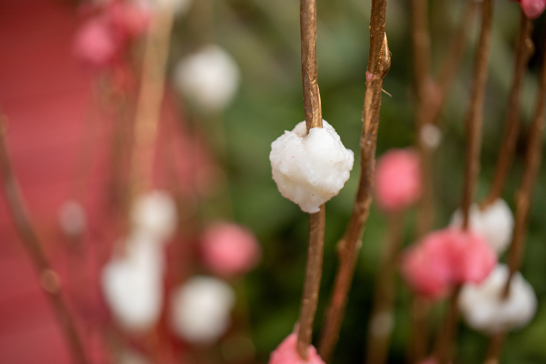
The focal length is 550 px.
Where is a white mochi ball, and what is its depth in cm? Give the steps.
Pixel: (135, 283)
Edges: (131, 330), (139, 234)
Size in the image = sqrt((139 - 131)^2 + (330 - 234)^2) = 96 px
Physical size ≈ 3.8 cm
Distance from the camera = focal length * physical size / size in the image = 550 * 3.8 / 96 = 21.8 cm
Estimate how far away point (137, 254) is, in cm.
22.6
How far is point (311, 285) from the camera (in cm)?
11.1
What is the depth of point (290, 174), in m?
0.103
